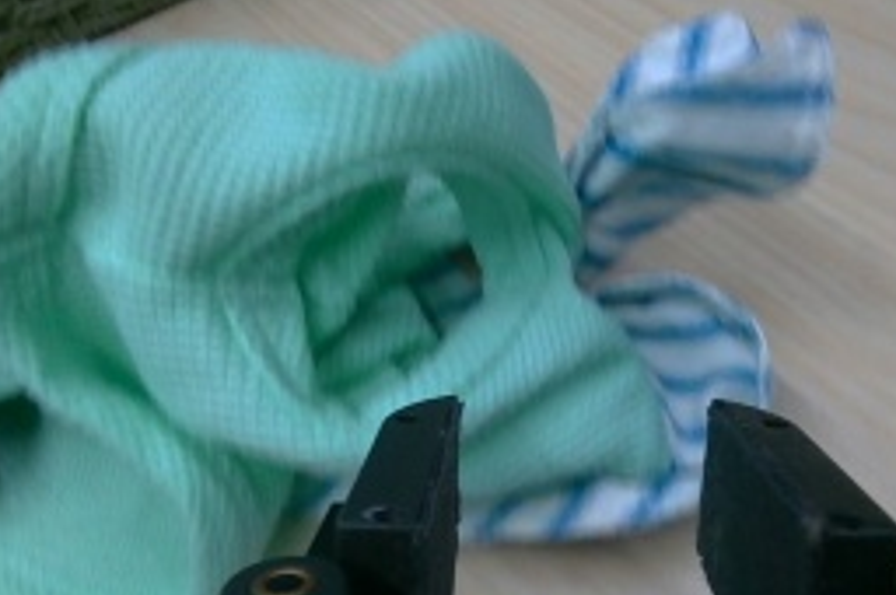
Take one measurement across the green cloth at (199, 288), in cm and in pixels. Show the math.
Actual size ≈ 9.7 cm
Edges: (115, 48), (279, 517)
Size in pixels = sqrt((279 - 115)^2 + (517 - 48)^2) = 497 px
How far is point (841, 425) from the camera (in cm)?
17.3
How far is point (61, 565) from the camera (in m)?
0.17
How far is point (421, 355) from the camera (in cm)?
16.0
